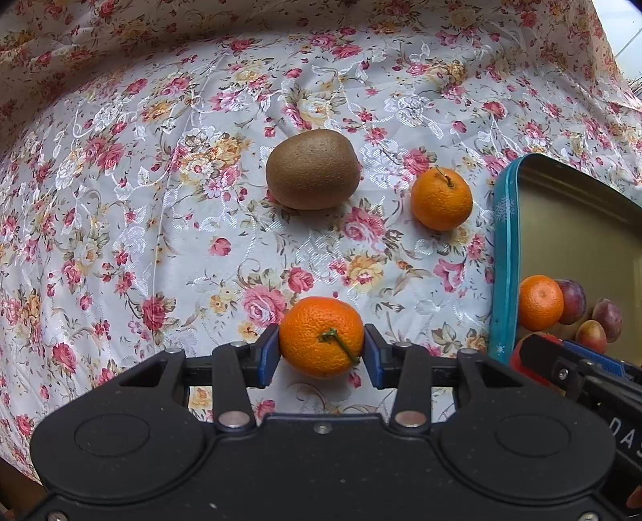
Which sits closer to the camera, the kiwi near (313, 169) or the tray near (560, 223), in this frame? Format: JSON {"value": "kiwi"}
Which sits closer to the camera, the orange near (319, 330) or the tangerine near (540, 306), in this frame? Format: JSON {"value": "orange"}
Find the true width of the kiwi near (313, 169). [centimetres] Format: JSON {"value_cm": 5.6}
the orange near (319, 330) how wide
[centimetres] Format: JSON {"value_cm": 3.9}
